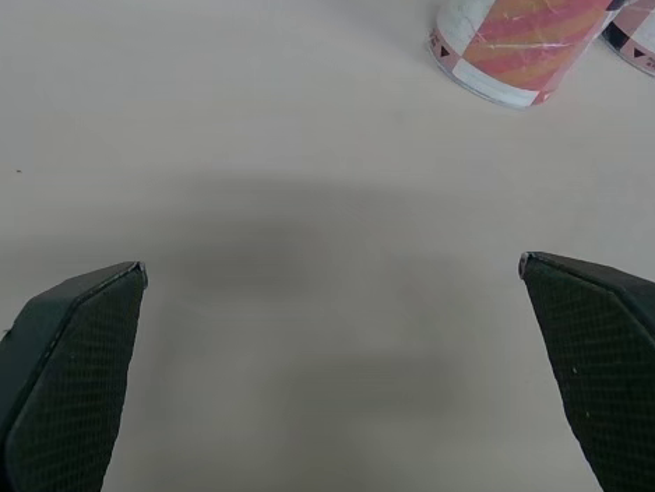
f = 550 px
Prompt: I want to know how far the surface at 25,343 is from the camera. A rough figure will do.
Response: 7cm.

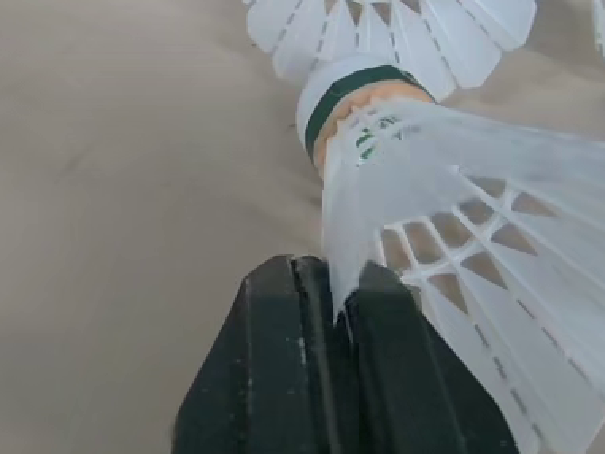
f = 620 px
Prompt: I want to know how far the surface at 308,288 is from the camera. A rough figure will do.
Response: 8cm.

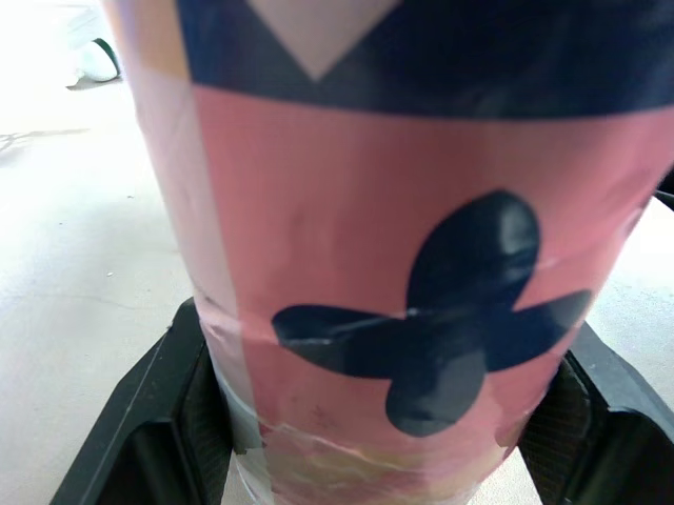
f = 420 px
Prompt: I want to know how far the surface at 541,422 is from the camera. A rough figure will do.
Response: 7cm.

